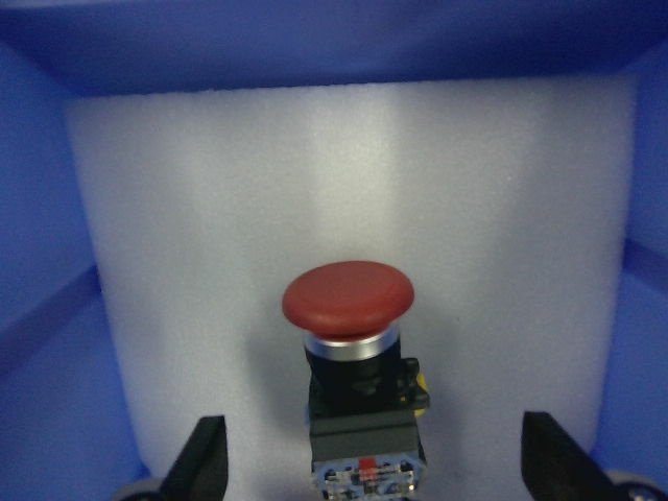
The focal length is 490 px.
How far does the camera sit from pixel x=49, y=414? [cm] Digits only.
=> 13.5
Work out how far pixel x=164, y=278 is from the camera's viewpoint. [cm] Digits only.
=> 16.8
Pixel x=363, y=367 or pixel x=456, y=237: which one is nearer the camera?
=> pixel x=363, y=367
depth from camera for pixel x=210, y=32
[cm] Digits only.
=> 12.1
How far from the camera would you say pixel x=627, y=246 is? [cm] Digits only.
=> 16.2
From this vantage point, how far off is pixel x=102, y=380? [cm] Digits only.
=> 16.4
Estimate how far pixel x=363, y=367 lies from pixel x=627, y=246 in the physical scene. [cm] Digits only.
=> 9.8
